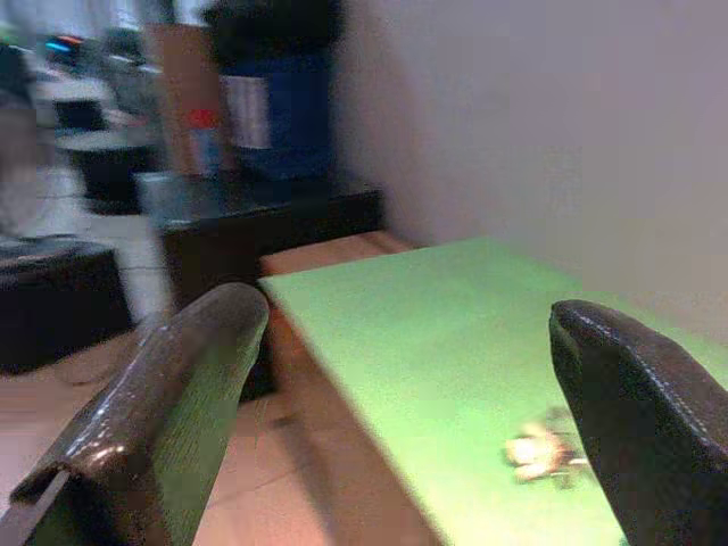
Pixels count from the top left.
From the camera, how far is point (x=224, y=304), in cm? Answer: around 8.7 centimeters
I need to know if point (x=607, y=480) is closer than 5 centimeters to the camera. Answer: no
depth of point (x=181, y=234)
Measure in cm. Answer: around 89.2 centimeters
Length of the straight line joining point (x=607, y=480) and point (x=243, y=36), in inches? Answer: around 45.1 inches
